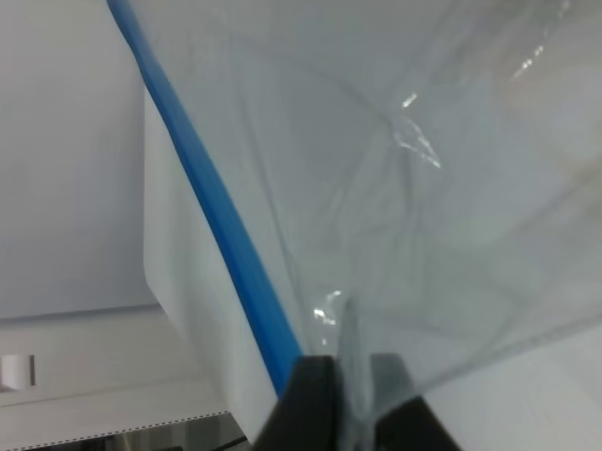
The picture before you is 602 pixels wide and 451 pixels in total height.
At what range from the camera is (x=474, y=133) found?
0.326 m

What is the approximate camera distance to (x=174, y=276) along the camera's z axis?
0.745 metres

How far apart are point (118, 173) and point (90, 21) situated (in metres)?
0.177

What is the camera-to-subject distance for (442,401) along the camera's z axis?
34.4cm

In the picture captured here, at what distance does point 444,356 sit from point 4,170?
0.643 m

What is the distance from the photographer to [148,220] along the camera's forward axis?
2.709ft

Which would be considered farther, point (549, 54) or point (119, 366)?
point (119, 366)

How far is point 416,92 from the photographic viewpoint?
14.18 inches

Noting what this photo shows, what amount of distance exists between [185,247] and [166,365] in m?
0.829

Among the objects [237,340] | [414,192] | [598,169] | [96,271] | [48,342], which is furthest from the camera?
[48,342]

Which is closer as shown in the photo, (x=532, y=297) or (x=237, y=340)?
(x=532, y=297)

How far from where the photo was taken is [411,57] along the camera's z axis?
1.196ft

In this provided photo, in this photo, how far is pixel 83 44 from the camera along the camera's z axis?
79.8 cm

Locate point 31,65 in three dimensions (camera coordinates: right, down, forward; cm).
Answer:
(-28.2, -16.8, 79.0)

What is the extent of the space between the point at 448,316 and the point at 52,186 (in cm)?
63.7

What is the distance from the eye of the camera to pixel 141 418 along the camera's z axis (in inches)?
59.71

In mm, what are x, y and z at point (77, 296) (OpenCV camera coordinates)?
(-282, 89, 952)

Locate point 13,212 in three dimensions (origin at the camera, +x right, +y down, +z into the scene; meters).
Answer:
(-0.326, -0.015, 0.862)

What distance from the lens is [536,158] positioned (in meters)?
0.296

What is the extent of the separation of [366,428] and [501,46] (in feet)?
0.827

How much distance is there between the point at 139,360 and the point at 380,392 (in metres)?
1.408

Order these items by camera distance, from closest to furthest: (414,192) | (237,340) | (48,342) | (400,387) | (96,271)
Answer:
(400,387) < (414,192) < (237,340) < (96,271) < (48,342)
